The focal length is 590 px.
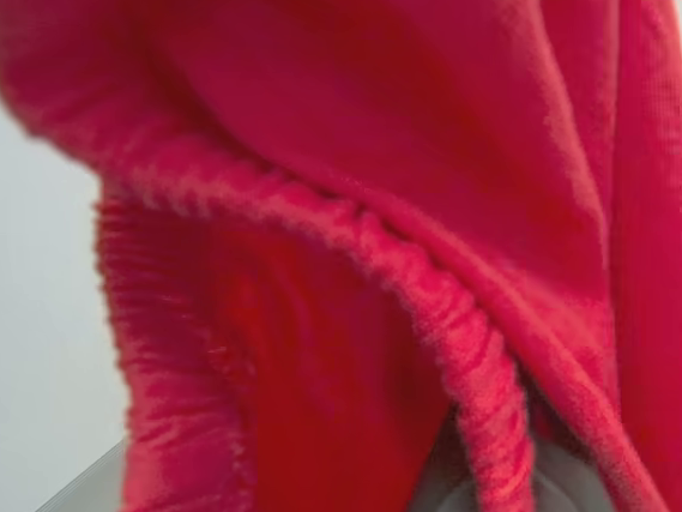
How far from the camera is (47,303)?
739 mm

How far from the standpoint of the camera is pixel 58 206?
2.436 ft

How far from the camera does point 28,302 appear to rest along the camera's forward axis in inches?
28.45

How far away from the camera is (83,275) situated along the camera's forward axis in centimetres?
76.7

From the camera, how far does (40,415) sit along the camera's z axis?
2.421 feet

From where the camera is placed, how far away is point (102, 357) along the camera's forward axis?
0.79 metres

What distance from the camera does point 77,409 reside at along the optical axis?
774mm

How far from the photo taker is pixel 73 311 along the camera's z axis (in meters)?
0.76
